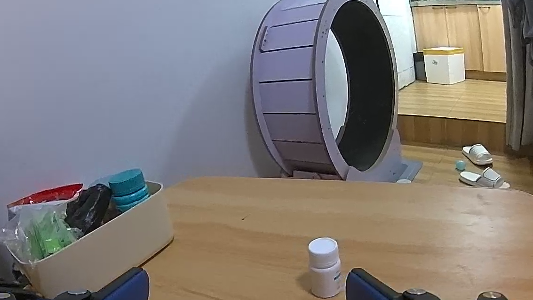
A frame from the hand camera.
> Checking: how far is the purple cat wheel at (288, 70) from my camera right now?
Approximately 114.5 centimetres.
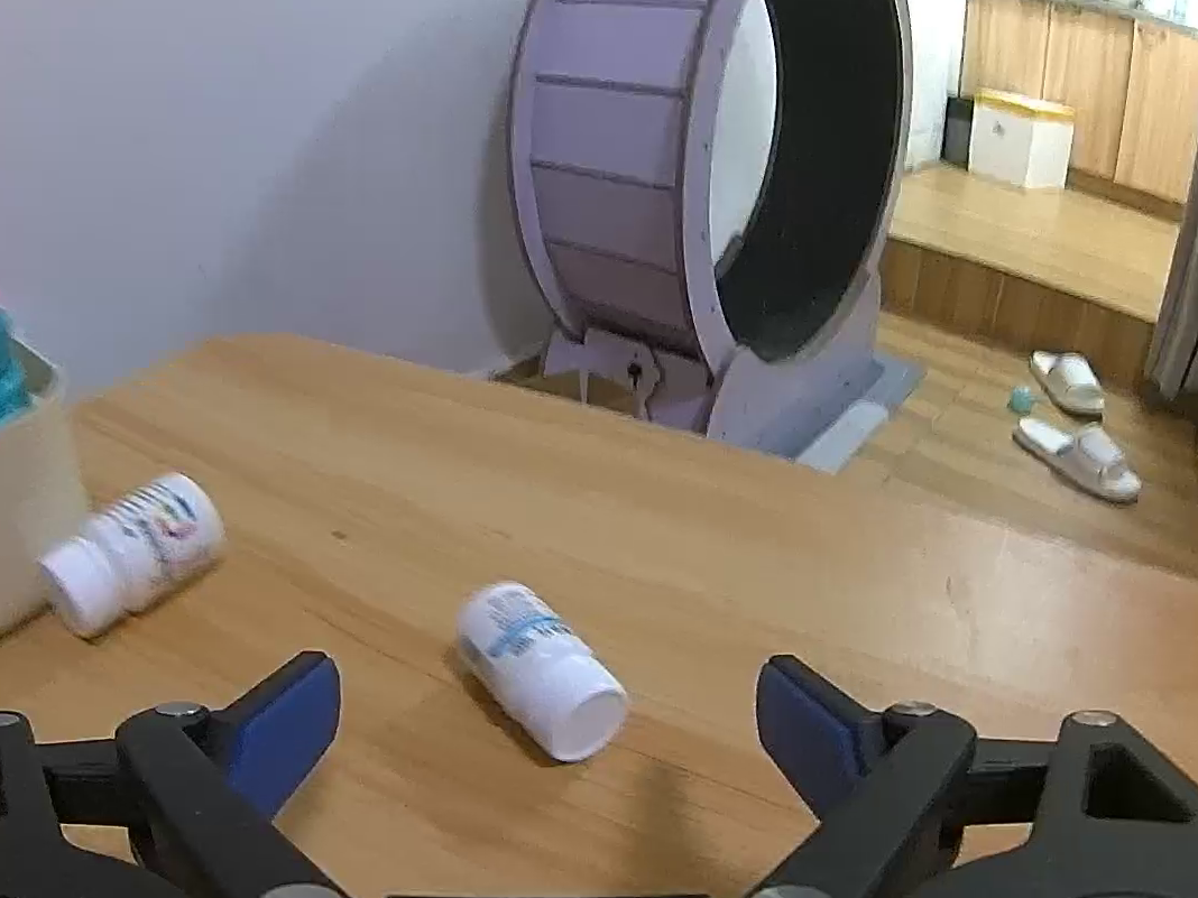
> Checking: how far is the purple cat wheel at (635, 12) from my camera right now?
Approximately 91.0 centimetres.
